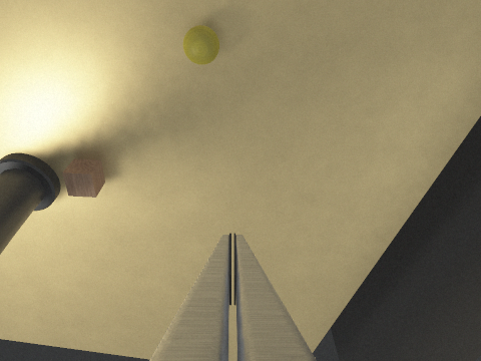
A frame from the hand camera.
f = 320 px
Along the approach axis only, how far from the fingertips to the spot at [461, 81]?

Roughly 30.0 cm

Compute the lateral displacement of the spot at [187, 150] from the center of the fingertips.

6.1 cm left

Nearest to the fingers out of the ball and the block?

The ball

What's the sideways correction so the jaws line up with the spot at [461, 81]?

27.8 cm right

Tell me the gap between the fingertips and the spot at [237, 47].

Roughly 30.3 cm

